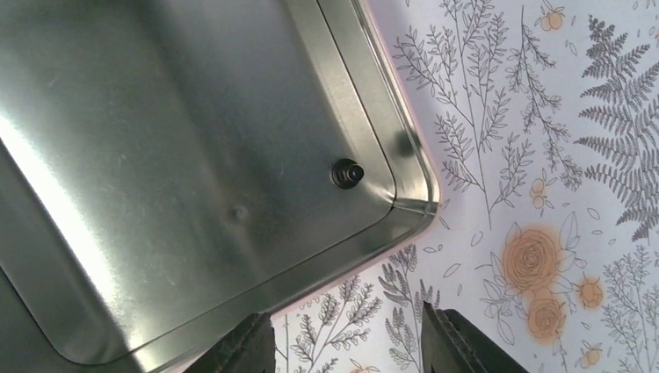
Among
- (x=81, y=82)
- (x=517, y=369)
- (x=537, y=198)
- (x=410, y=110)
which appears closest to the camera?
(x=517, y=369)

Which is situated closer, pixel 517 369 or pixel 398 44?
pixel 517 369

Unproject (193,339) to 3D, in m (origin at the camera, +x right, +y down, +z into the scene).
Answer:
(-0.068, 0.077, 0.189)

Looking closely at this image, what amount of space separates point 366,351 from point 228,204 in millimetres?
112

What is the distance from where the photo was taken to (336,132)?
203mm

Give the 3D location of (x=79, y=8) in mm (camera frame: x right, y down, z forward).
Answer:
(-112, -80, 177)

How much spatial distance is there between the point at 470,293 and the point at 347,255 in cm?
8.5

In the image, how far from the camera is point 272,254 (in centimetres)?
19.7

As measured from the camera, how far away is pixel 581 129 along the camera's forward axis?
0.782 feet

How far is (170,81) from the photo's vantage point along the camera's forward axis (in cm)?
18.6

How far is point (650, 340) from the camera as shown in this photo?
256 millimetres

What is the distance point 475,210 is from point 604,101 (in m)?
0.121

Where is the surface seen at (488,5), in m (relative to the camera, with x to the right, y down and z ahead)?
(0.095, -0.107, 0.222)

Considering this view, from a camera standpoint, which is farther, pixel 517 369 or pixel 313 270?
pixel 313 270

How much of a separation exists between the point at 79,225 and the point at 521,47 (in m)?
0.260

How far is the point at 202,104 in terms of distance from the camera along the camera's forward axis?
189mm

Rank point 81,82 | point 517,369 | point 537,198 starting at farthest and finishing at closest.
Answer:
point 537,198 > point 81,82 > point 517,369

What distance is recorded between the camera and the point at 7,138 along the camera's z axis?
0.564 feet

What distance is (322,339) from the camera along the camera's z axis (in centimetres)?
20.5

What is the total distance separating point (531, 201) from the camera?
0.758ft

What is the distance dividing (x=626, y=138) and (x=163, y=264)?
0.298 m

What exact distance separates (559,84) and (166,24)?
22.9 centimetres

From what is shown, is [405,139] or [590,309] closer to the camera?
[405,139]
